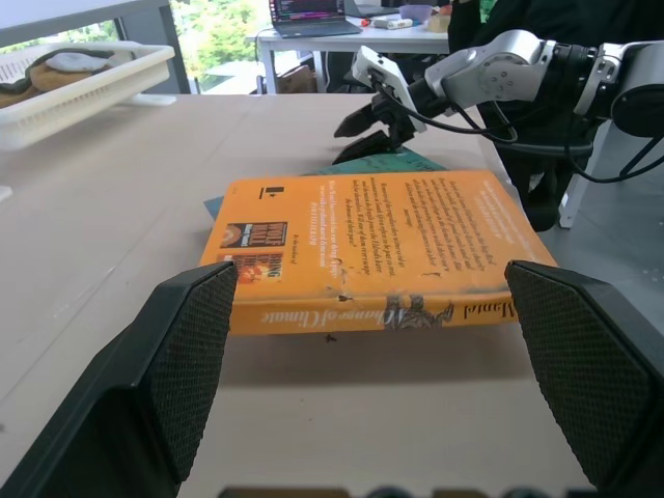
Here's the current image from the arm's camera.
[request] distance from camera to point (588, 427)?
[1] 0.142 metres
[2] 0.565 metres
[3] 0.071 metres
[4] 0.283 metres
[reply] 3
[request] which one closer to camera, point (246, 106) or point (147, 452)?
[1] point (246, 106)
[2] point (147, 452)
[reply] 2
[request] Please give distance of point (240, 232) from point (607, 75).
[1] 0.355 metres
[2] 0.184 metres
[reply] 1
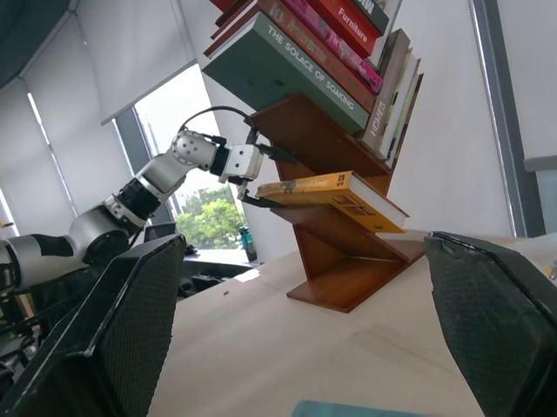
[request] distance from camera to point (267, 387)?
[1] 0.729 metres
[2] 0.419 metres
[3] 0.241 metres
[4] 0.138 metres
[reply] 2
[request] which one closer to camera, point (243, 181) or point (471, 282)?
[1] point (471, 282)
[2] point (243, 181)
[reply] 1
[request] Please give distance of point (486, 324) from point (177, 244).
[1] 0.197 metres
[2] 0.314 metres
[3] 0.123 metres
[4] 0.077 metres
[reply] 4
